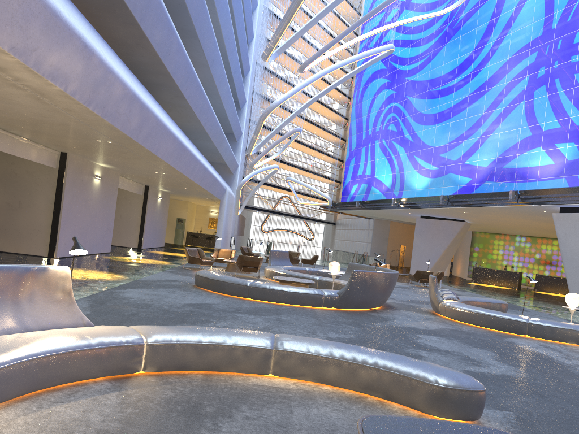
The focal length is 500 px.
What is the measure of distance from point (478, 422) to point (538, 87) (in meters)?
22.6

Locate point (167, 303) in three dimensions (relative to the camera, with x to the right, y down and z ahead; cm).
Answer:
(-236, 134, 967)

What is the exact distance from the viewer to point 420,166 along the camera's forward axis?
31.7 meters

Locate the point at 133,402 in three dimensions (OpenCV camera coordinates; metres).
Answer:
(-1.33, 1.43, 4.26)

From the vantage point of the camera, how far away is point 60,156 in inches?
636

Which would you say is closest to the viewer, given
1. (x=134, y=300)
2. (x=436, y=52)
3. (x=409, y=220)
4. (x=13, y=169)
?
(x=134, y=300)

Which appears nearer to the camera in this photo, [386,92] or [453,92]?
[453,92]

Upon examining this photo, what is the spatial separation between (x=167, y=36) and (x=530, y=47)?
18723 mm

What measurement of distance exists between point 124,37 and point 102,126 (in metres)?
5.01

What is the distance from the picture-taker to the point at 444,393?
15.3ft

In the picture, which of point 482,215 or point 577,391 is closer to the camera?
point 577,391

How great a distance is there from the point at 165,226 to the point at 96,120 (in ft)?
73.1

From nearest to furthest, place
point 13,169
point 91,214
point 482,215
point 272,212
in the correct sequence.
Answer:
point 13,169 < point 91,214 < point 482,215 < point 272,212

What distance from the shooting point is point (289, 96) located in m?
24.5

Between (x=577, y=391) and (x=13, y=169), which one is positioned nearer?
(x=577, y=391)

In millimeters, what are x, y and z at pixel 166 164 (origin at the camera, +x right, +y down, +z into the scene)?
(-4041, -2281, 16468)

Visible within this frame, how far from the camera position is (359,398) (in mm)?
5113

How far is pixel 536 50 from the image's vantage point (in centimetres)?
2365

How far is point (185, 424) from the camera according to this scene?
391 cm

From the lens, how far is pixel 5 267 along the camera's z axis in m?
4.62

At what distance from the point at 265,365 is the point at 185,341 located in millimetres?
892

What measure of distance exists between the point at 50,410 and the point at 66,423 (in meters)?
0.29

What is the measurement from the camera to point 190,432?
12.4 ft
